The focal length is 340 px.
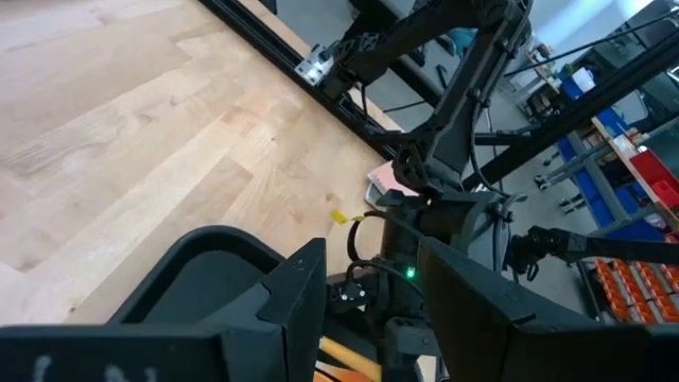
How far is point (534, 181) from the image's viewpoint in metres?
4.751

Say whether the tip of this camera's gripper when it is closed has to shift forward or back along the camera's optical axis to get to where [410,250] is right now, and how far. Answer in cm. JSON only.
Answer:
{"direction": "forward", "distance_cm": 24.9}

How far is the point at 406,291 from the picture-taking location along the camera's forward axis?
1.137ft

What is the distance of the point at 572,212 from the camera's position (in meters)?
4.714

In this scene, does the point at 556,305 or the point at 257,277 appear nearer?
the point at 556,305

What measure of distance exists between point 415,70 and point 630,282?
3552 mm

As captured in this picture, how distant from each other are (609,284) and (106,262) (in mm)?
4233

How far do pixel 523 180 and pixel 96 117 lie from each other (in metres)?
4.855

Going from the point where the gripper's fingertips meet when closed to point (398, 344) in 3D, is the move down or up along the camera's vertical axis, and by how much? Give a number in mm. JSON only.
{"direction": "down", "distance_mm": 111}

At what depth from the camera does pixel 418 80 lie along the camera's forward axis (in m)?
1.038

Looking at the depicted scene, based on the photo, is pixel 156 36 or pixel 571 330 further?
pixel 156 36

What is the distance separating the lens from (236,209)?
436mm

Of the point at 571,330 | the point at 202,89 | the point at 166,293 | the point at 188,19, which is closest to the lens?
the point at 571,330

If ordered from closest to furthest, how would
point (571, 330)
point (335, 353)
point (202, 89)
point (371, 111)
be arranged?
point (571, 330) < point (335, 353) < point (202, 89) < point (371, 111)

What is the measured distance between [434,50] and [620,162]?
404.3 centimetres

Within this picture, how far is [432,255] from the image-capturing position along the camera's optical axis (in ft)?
0.296

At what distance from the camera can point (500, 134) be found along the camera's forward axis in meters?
0.680

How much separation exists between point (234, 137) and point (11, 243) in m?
0.282

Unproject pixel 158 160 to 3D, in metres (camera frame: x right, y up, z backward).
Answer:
(-0.218, 0.040, -0.407)

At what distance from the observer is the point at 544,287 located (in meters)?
2.887

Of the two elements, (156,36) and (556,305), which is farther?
(156,36)

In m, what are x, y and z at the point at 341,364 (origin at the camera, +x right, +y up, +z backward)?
(-0.001, -0.190, -0.382)

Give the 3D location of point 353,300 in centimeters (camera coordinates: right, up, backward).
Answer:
(1.2, -10.9, -35.1)

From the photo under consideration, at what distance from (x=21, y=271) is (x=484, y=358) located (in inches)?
14.00

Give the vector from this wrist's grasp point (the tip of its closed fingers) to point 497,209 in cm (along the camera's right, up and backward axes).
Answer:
(13.0, 0.5, -20.1)

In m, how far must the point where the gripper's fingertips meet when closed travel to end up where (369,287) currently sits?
0.256

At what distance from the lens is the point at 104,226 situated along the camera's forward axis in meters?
0.330
